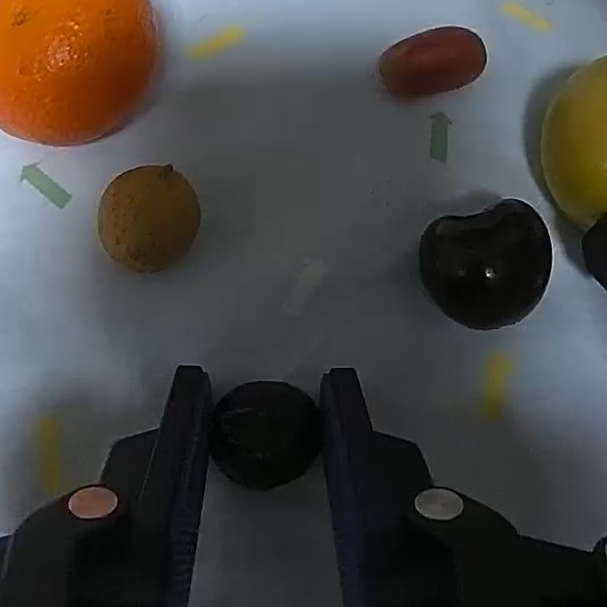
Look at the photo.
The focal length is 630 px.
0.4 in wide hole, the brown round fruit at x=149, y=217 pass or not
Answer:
no
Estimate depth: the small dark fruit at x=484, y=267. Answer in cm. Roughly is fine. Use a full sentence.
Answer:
The distance between the lens and the small dark fruit at x=484, y=267 is 12 cm.
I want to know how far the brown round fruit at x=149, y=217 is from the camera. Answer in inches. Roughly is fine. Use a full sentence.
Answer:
From where the picture was taken, the brown round fruit at x=149, y=217 is about 5 in away.
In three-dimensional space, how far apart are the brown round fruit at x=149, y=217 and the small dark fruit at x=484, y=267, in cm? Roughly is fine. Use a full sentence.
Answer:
The actual distance between the brown round fruit at x=149, y=217 and the small dark fruit at x=484, y=267 is close to 7 cm.
